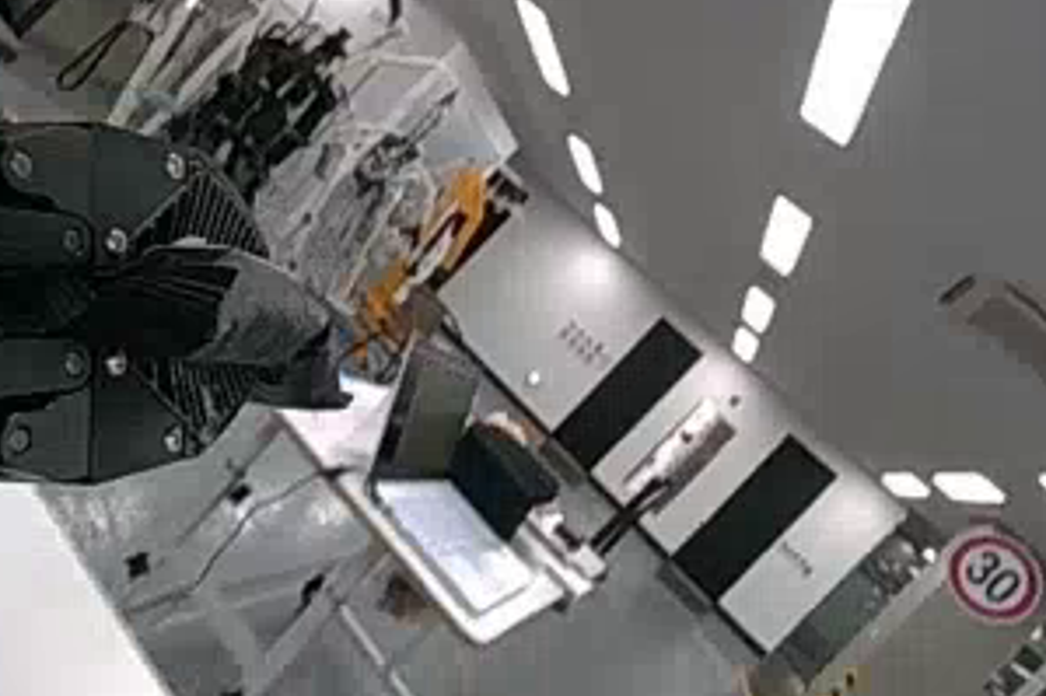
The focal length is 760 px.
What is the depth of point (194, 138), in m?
3.12
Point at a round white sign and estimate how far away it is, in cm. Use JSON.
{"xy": [995, 571], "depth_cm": 406.2}
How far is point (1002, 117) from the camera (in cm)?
273.5
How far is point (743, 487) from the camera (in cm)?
930.3
